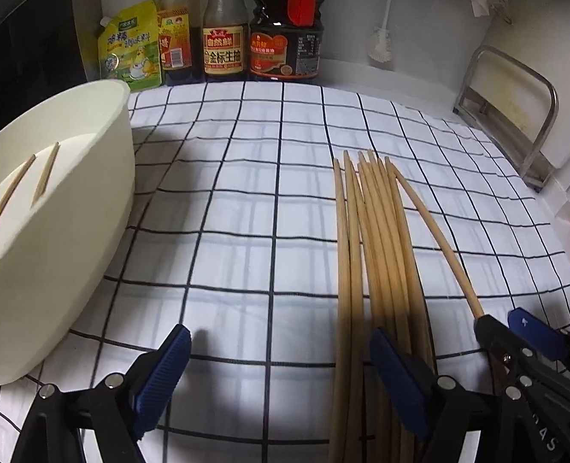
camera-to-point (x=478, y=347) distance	122 millimetres.
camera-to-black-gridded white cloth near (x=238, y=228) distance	168 millimetres.
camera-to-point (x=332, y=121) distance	272 millimetres.
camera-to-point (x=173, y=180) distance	196 millimetres.
